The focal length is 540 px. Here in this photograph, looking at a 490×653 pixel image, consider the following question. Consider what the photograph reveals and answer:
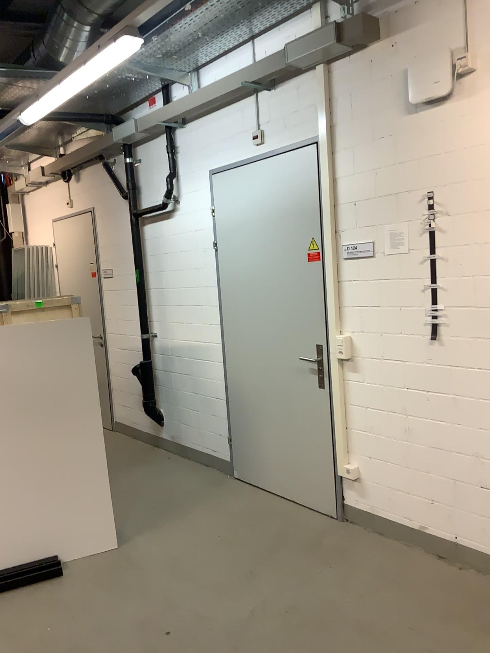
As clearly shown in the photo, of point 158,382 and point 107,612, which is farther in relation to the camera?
point 158,382

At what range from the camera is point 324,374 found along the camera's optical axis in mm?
3312

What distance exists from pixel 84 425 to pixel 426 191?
2327 millimetres

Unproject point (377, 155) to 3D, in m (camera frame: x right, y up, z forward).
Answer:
(0.71, 0.87, 2.89)

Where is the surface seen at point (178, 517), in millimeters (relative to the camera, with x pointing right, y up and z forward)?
(-426, -1296, 3535)

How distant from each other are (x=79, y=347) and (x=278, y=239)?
4.66 ft

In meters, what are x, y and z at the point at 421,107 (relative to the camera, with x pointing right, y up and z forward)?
(0.87, 1.04, 2.65)

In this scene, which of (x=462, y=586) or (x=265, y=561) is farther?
(x=265, y=561)

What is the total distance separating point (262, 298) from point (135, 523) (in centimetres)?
169

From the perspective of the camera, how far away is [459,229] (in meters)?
2.60

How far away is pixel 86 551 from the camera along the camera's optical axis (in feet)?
10.3

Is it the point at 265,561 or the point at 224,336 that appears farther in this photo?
the point at 224,336

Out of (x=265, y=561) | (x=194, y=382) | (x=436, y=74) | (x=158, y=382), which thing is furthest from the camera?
(x=158, y=382)

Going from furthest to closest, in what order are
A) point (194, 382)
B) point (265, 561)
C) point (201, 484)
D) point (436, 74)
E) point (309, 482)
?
point (194, 382)
point (201, 484)
point (309, 482)
point (265, 561)
point (436, 74)

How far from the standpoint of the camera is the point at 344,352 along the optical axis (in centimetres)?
322

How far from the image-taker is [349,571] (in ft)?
9.16

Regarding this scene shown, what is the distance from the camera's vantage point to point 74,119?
4.39 meters

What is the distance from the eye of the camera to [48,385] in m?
3.17

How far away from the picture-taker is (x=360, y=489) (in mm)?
3246

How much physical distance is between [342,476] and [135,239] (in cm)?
282

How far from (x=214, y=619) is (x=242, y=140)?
287 cm

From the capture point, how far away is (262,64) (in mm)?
3287

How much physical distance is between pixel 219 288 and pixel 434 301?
5.83 feet
